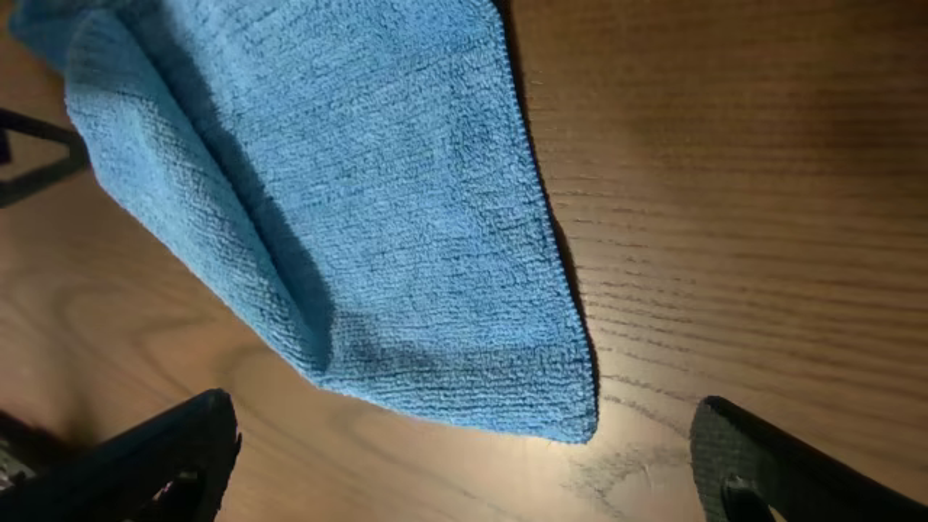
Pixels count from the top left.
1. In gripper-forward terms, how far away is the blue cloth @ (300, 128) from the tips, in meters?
The remaining forward travel before the fingers are even with the blue cloth @ (300, 128) is 0.148 m.
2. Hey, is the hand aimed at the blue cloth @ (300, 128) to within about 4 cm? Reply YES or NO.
NO
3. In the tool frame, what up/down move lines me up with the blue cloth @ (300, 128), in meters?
In the end effector's frame, the vertical correction needed to align with the blue cloth @ (300, 128) is 0.036 m up.
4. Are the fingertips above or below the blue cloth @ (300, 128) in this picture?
The fingertips appear below the blue cloth @ (300, 128) in the picture.
